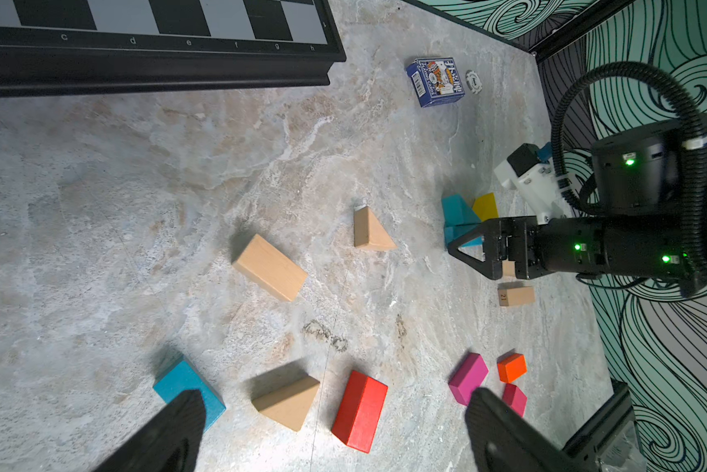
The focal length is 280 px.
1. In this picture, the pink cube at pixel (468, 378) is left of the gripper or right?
Right
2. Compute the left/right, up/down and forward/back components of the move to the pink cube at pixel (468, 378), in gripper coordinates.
Right 17.3 centimetres / down 21.5 centimetres / forward 18.0 centimetres
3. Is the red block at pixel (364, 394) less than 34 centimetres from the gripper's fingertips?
Yes
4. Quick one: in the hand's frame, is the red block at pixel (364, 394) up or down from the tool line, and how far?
Down 15.2 centimetres
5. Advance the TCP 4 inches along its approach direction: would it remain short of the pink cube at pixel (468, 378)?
Yes
